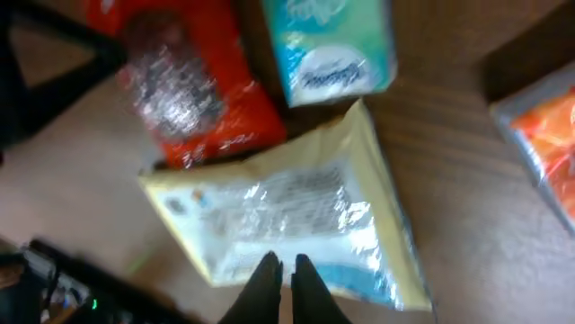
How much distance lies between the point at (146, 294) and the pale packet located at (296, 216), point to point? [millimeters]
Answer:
358 millimeters.
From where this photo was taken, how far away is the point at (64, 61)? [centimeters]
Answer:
25.9 centimeters.
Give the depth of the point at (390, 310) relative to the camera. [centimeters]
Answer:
23.0 centimeters.
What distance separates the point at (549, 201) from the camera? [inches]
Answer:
5.3 inches.
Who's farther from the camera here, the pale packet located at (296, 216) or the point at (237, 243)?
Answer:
The point at (237, 243).
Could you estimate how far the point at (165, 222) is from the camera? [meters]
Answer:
0.307 meters.
